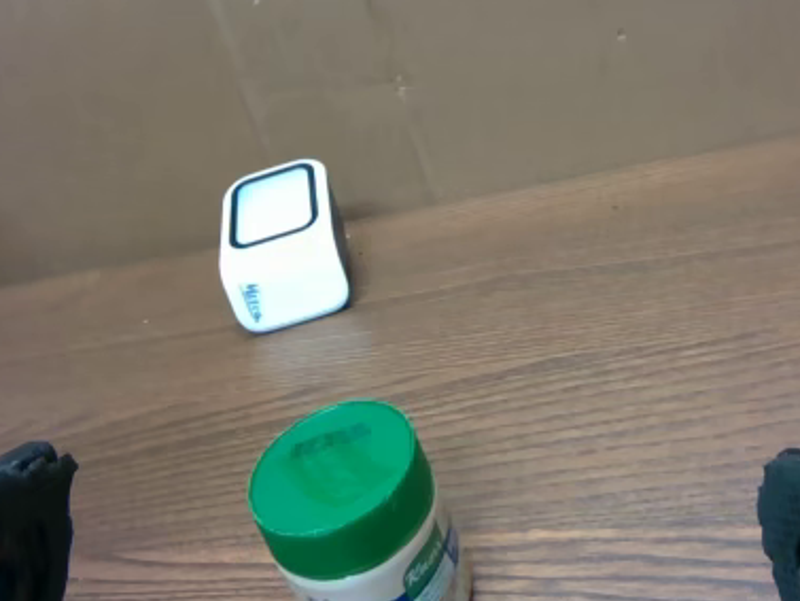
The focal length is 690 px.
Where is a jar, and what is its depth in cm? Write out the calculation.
Location: (351, 519)
Opposite edges: (276, 560), (436, 492)
Size in pixels = √((436 - 276)² + (560 - 492)²) = 174 px
Real size ≈ 6.0 cm
Distance = focal length × real size / size in pixels = 690 × 6.0 / 174 = 23.8 cm
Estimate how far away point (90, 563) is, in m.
0.361
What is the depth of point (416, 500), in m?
0.240
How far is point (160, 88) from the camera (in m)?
0.657
